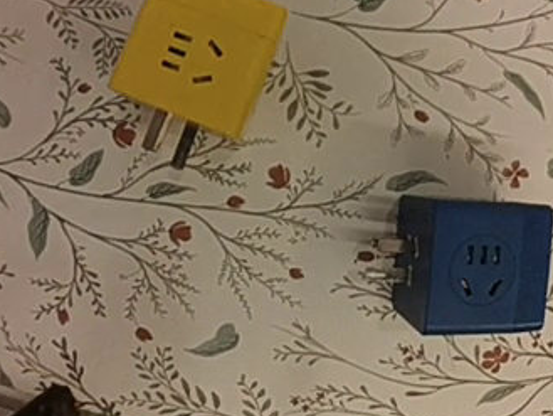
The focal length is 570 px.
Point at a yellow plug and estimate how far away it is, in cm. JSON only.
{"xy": [197, 58], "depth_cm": 22.6}
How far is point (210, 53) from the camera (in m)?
0.227
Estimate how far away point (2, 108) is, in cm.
27.0
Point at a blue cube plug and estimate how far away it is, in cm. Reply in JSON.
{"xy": [473, 260], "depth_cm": 23.5}
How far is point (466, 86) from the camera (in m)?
0.302
